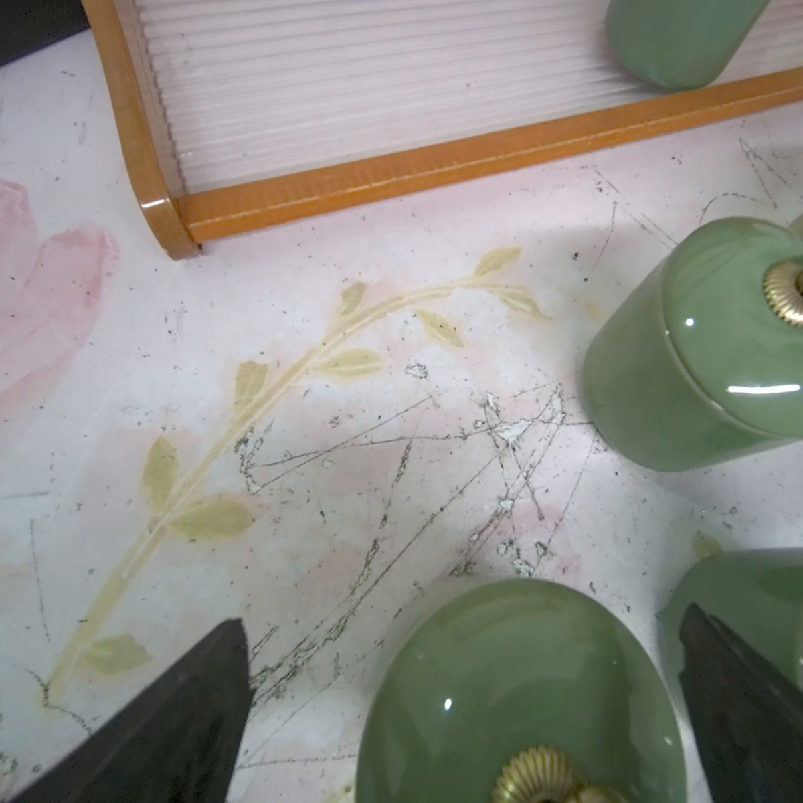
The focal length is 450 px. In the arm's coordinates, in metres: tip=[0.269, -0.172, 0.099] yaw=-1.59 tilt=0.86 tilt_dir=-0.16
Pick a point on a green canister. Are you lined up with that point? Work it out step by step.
Green canister: pixel (520, 694)
Going straight down, the gripper lands at: (465, 641)
Offset right in the picture: about 0.012 m
Offset up in the picture: about -0.010 m
Picture right, in the arm's axes = (cos(yaw), sin(yaw)) = (cos(-1.59), sin(-1.59)) = (-0.019, -1.000)
Picture up, in the arm's axes = (-sin(yaw), cos(yaw)) = (1.000, -0.019)
Move = offset right * picture right + offset up * picture up = 0.012 * (-0.019, -1.000) + (-0.010) * (1.000, -0.019) = (-0.010, -0.012) m
Target = tip + move = (0.269, -0.172) + (-0.010, -0.012) = (0.259, -0.184) m
Distance to move = sqrt((-0.010)^2 + (-0.012)^2) = 0.016 m
Lined up (within 0.02 m)? 0.016 < 0.02, so yes
